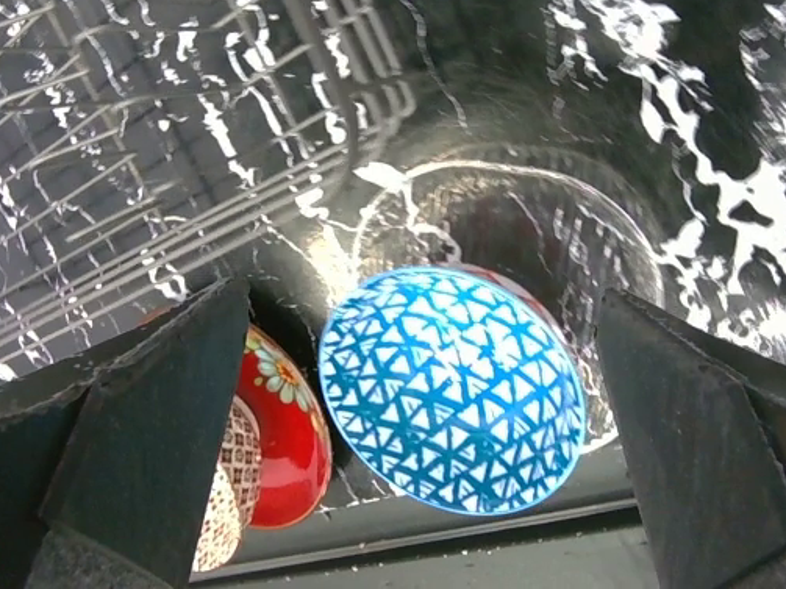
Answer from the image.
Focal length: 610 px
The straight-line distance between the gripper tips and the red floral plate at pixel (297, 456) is 9.8 inches.
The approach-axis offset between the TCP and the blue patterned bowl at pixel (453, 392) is 1.1 inches.
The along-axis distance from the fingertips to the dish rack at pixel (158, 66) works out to 8.0 inches.
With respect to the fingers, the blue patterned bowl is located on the right.
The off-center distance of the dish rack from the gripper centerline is 5.7 inches left.
